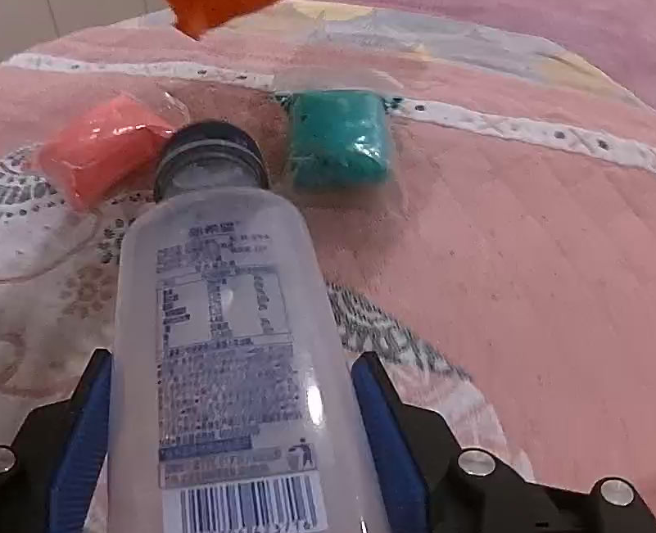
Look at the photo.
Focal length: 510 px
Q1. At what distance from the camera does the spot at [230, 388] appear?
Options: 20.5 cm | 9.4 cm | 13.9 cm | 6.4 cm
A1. 9.4 cm

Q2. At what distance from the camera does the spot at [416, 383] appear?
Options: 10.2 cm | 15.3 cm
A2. 15.3 cm

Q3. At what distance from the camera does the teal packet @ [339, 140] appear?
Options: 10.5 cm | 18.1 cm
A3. 18.1 cm

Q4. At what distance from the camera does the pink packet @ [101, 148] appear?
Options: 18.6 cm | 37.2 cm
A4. 18.6 cm

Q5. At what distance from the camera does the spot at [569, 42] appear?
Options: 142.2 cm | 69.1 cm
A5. 69.1 cm

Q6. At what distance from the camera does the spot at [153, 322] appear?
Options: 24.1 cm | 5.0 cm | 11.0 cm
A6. 11.0 cm

